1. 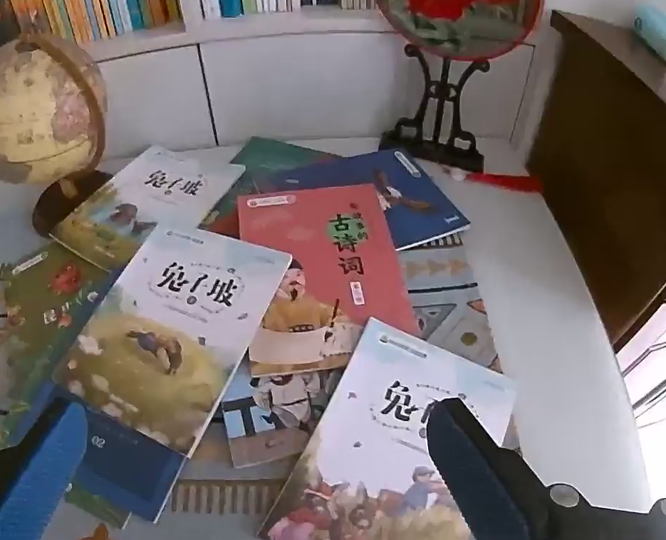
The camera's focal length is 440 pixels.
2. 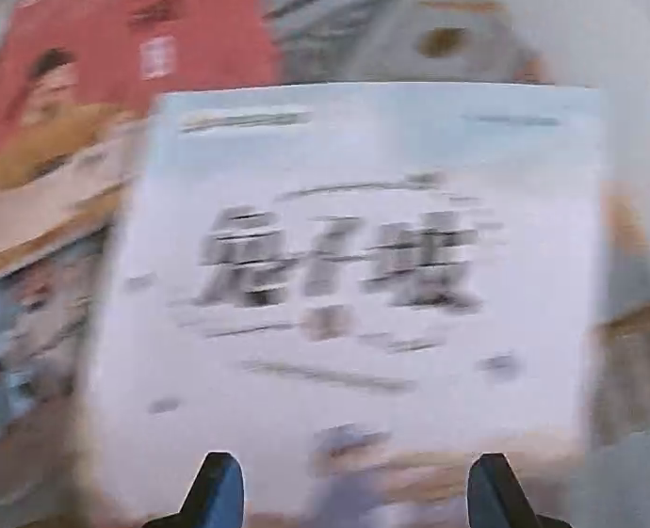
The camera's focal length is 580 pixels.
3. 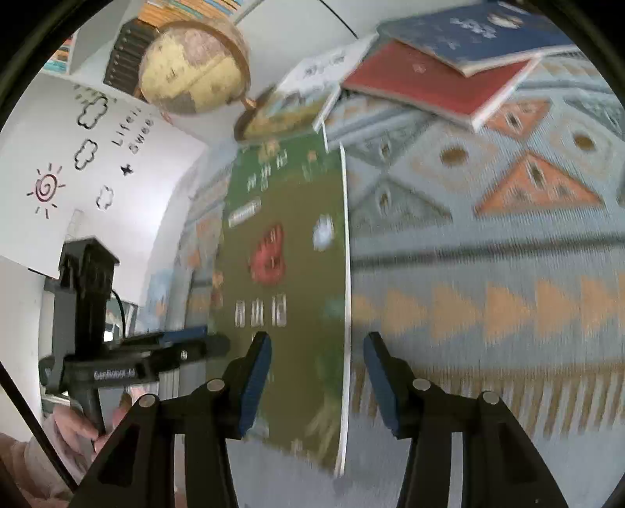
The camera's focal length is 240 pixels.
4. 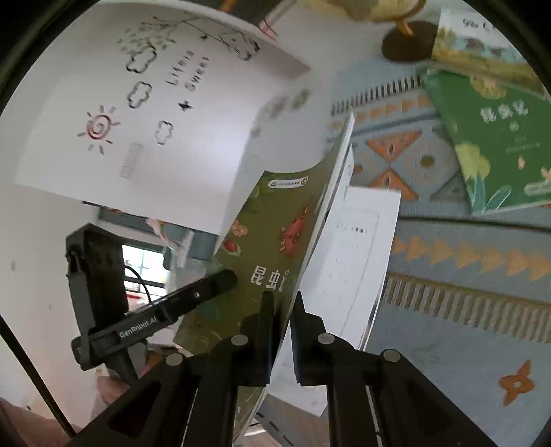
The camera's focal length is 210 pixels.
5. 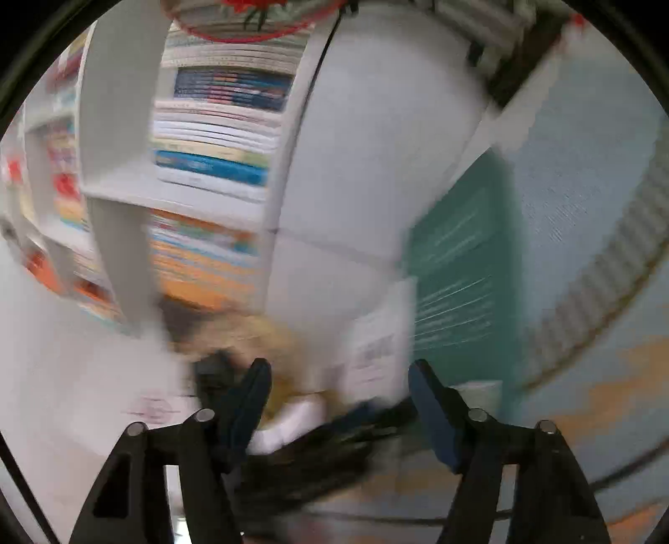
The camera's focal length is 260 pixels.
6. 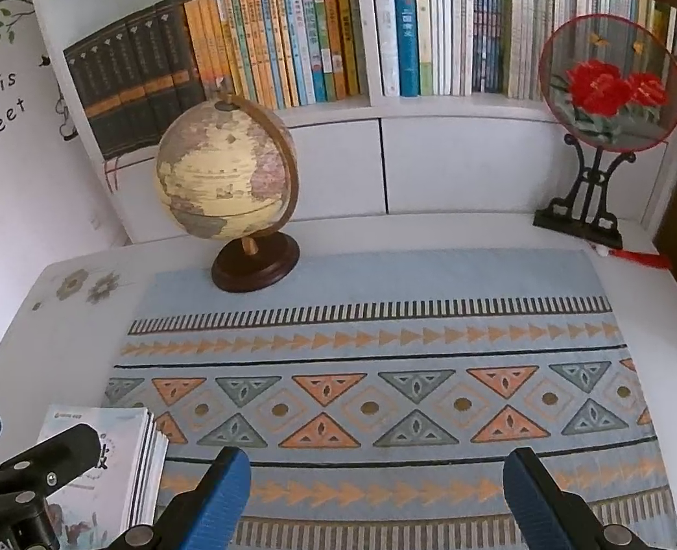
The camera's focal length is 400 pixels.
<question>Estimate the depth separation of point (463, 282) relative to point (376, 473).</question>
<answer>16.8 centimeters.</answer>
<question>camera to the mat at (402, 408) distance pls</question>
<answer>39.2 centimeters.</answer>
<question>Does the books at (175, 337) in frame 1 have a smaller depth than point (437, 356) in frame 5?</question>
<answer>No.</answer>
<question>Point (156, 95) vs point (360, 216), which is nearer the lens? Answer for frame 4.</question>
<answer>Point (360, 216).</answer>
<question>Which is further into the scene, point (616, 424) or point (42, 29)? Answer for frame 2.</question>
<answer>Point (42, 29).</answer>
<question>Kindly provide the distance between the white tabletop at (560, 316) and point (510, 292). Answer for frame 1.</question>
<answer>6.9 centimeters.</answer>
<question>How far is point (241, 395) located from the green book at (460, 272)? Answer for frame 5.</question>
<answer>15.8 centimeters.</answer>
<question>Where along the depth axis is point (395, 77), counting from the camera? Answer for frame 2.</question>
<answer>20.3 centimeters.</answer>
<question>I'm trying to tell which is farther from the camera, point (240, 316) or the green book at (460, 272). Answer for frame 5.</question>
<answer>Point (240, 316).</answer>
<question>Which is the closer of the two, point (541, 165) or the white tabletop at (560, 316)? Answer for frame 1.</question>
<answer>The white tabletop at (560, 316).</answer>
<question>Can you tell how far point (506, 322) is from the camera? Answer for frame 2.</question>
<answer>15.1 centimeters.</answer>
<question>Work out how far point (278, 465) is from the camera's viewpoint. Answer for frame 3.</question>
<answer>13.7 centimeters.</answer>
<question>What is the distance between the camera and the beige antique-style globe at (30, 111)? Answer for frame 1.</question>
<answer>35.7 centimeters.</answer>
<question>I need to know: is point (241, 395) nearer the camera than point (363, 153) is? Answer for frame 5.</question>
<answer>Yes.</answer>
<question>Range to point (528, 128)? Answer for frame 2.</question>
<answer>17.2 centimeters.</answer>
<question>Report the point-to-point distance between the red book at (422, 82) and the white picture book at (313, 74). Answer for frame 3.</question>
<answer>21.2 centimeters.</answer>
